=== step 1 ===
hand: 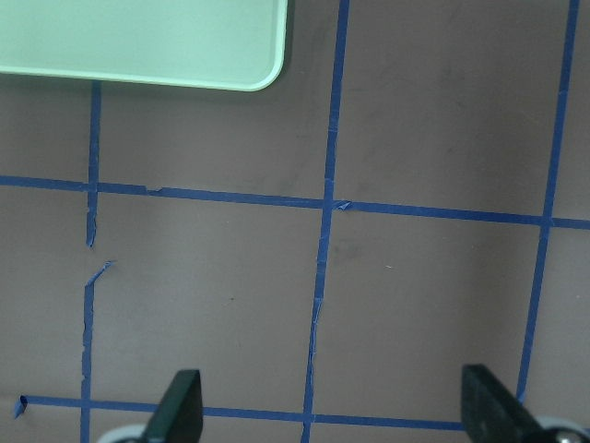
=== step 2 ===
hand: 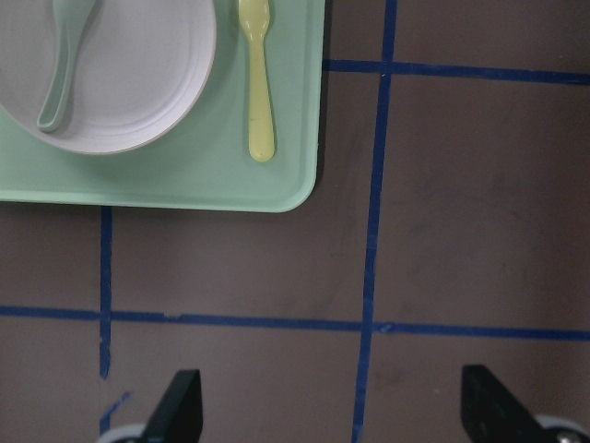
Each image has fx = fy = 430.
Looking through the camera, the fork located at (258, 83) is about 36.8 cm away.
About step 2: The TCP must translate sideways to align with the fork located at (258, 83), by 4.7 cm left.
